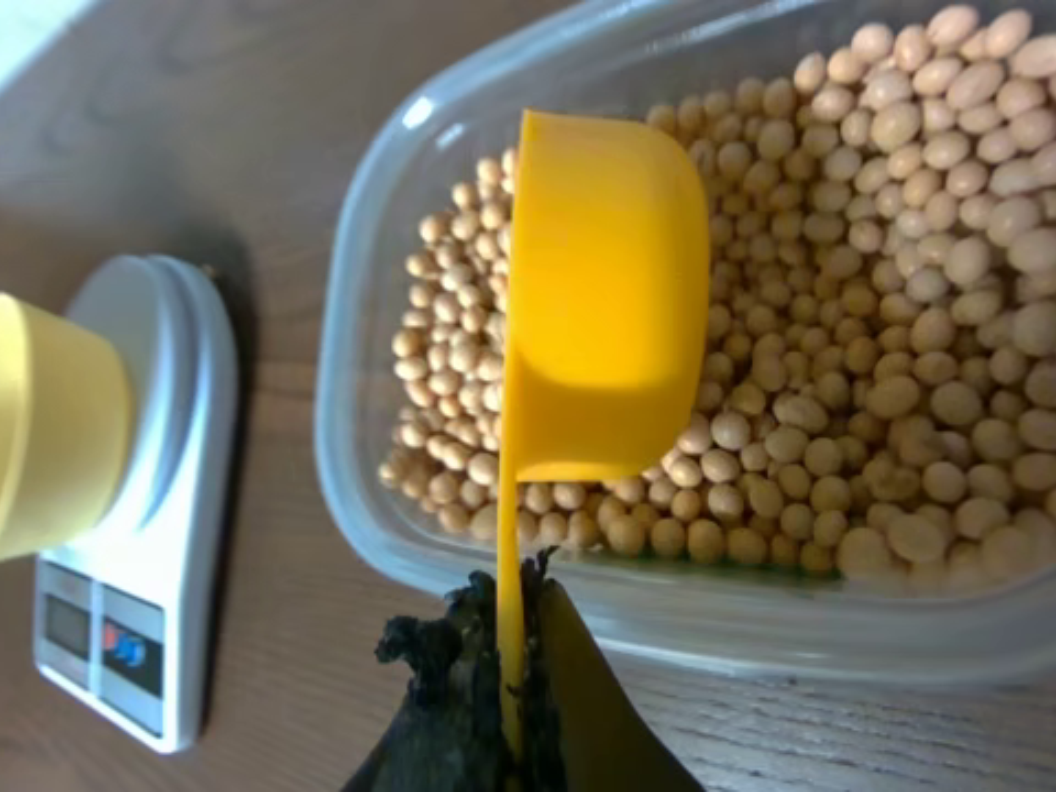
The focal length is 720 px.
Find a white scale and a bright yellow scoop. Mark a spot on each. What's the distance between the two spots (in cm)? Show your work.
White scale: at (124, 592), depth ≈ 32.6 cm
Bright yellow scoop: at (608, 298), depth ≈ 10.4 cm
Offset in the image plane ≈ 21.3 cm
Depth offset = 32.6 − 10.4 = 22.2 cm
Straight-line distance = √(offset in the image plane² + depth offset²) = √(21.3² + 22.2²) = 30.8 cm
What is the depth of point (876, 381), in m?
0.12
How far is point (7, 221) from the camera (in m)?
0.60
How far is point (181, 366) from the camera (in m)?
0.30
